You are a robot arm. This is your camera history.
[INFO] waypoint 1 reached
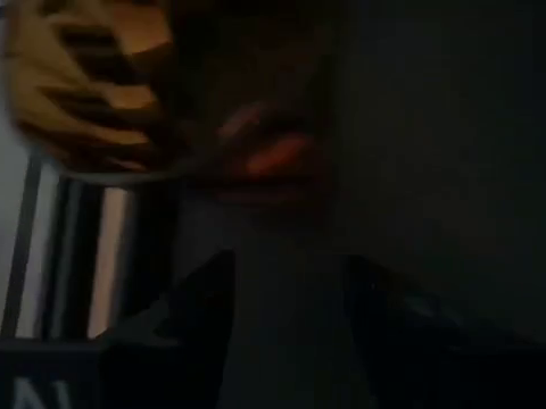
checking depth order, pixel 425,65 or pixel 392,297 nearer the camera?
Pixel 392,297
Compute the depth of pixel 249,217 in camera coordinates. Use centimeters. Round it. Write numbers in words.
Fifteen centimetres
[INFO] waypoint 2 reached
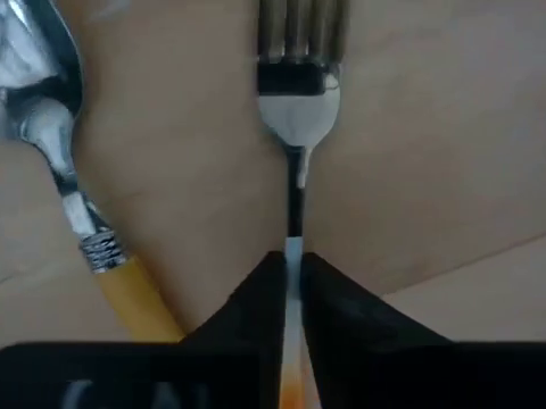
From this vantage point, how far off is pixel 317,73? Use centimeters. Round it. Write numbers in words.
Nine centimetres
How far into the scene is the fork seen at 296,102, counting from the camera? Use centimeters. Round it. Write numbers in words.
Nine centimetres
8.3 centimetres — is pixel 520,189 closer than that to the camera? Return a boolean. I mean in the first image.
False
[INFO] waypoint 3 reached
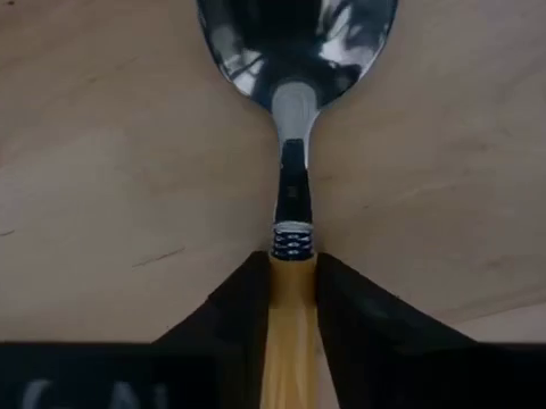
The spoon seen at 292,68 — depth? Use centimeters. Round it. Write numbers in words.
Nine centimetres
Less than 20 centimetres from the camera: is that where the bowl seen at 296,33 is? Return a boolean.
True
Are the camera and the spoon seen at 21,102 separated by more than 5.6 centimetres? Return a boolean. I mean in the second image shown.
True
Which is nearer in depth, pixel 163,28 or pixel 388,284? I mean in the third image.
Pixel 163,28
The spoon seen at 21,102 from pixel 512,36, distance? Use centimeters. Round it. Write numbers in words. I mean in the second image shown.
Twelve centimetres
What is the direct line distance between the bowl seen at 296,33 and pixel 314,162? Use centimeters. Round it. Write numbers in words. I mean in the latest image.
Three centimetres
